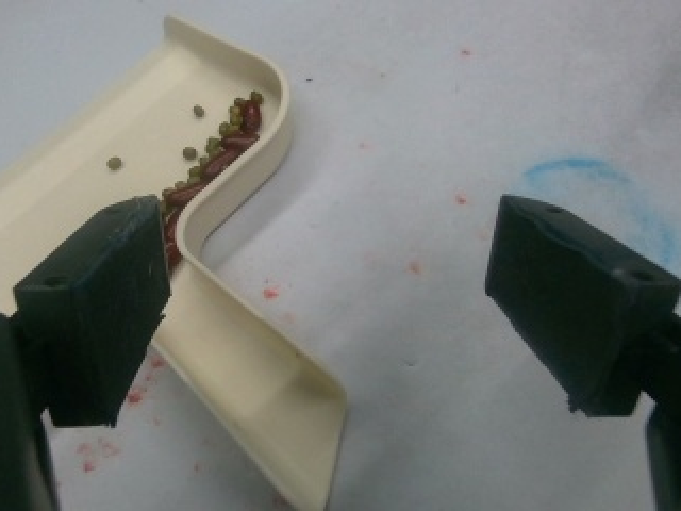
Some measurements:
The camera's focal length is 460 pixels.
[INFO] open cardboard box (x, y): not in this picture
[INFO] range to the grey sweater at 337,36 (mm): not in frame
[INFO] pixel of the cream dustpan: 205,265
